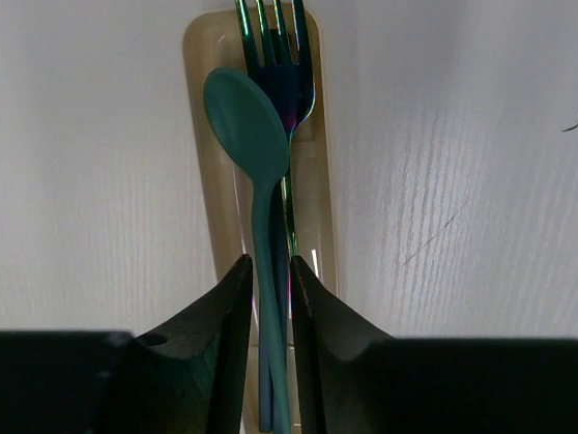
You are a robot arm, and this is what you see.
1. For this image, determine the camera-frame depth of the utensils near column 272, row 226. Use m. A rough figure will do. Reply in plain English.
The utensils near column 272, row 226 has a depth from the camera of 0.16 m.
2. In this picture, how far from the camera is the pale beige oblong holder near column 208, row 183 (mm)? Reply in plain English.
Along the camera's viewing axis, the pale beige oblong holder near column 208, row 183 is 172 mm out.
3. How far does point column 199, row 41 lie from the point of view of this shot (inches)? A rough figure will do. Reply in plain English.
The depth of point column 199, row 41 is 6 in.
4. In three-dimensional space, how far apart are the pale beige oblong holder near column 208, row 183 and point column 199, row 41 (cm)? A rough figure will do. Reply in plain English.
Going straight from the pale beige oblong holder near column 208, row 183 to point column 199, row 41 covers 6 cm.
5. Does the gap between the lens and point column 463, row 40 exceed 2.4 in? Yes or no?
Yes.
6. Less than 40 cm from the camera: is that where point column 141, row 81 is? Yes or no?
Yes.
